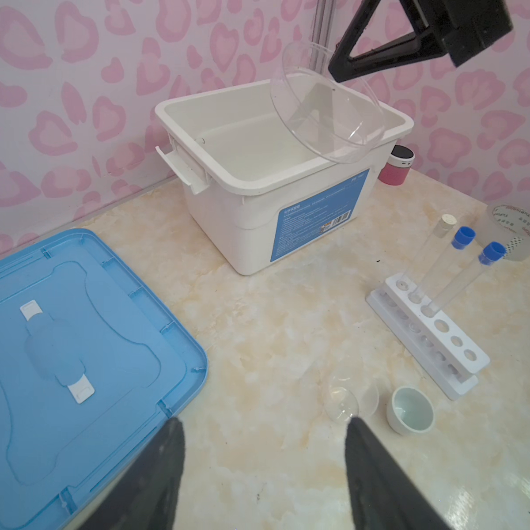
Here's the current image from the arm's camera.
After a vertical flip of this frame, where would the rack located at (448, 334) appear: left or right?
right
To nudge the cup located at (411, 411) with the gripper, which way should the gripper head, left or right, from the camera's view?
right
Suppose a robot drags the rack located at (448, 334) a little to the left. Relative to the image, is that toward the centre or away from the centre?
toward the centre
